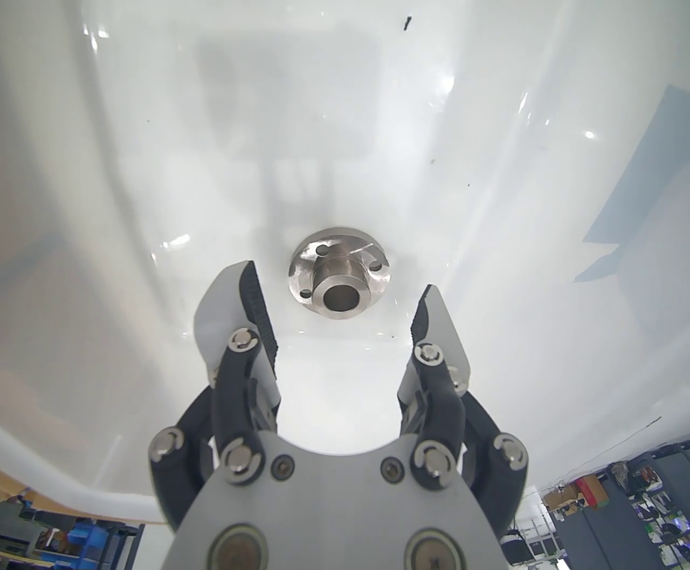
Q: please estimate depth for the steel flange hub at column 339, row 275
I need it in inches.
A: 4.9 in
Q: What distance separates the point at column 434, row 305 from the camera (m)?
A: 0.116 m
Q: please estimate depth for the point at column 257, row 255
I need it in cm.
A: 13.8 cm
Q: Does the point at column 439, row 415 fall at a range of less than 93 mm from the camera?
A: yes
